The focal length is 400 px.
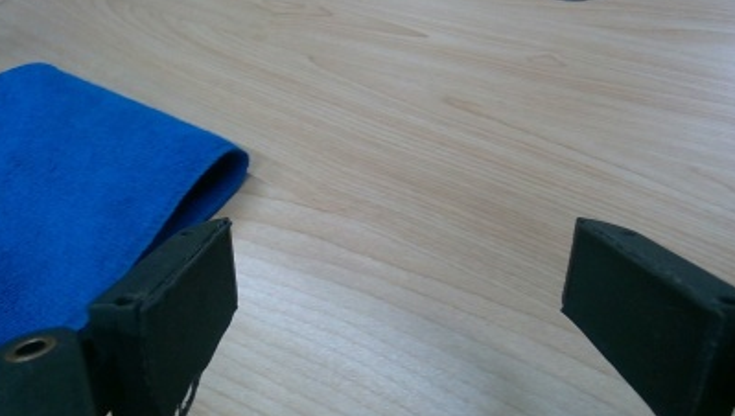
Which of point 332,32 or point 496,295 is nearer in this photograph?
point 496,295

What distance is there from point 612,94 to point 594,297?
167 mm

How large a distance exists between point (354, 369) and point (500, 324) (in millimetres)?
53

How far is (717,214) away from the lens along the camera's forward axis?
0.531ft

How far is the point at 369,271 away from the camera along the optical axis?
0.156 metres

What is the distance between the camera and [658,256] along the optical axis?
0.075 metres

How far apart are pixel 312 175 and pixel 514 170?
94 mm

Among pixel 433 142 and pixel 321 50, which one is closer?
pixel 433 142

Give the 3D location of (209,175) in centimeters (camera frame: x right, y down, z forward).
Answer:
(-7.4, -1.5, 18.5)

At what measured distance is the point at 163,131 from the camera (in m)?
0.178

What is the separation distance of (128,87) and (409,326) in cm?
22.3

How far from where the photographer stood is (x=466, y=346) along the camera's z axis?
0.137 m

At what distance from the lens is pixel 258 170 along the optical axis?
193 millimetres

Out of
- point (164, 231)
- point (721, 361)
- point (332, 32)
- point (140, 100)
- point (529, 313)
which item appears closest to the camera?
point (721, 361)

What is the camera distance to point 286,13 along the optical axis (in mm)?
285

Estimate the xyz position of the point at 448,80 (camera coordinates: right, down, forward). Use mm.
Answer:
(46, -72, 226)

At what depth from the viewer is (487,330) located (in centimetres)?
13.9
